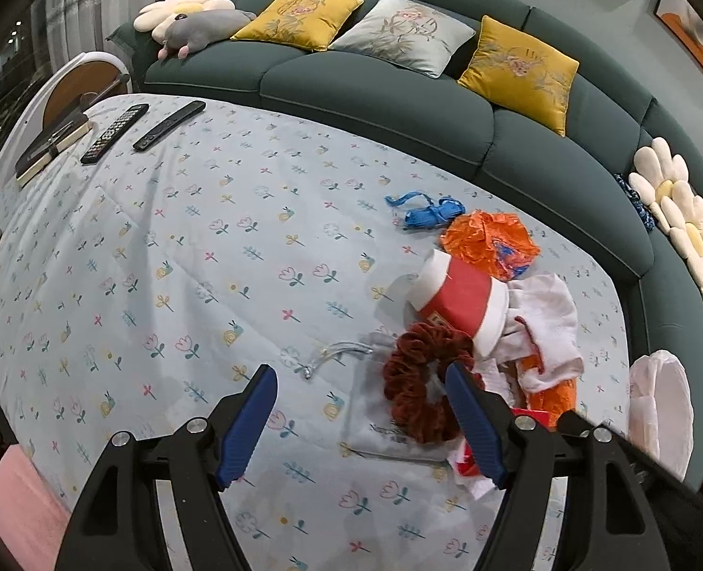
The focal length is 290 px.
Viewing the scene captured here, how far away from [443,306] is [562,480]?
22.4 centimetres

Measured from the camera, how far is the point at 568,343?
7.90 inches

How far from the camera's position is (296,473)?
17.0cm

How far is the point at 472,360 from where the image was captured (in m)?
0.20

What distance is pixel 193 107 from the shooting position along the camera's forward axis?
1.264ft

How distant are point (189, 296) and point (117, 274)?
0.10 metres

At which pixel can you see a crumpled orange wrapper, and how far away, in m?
(491, 244), 0.280 m

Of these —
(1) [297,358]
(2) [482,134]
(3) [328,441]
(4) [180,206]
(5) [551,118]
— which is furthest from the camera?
(5) [551,118]

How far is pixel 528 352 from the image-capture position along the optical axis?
21.3 cm

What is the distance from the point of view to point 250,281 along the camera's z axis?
24.5cm

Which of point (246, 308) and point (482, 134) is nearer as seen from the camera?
point (246, 308)

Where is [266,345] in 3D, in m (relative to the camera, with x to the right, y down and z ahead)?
(-0.067, 0.047, 0.218)

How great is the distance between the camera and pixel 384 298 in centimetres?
25.8

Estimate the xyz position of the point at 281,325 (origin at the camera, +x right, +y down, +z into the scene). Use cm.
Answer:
(-5.7, 3.2, 22.9)

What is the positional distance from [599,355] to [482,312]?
0.702 feet

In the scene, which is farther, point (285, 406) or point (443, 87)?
point (443, 87)

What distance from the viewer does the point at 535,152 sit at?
0.63 metres

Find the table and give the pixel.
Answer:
(179, 275)

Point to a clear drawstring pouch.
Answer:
(372, 406)

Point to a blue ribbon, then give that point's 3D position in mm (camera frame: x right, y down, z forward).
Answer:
(427, 211), at (83, -81, 303)

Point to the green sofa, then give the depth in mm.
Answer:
[405,91], 675 mm

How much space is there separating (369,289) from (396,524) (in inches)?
7.92

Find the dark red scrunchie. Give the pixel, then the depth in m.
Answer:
(417, 383), 0.197 m
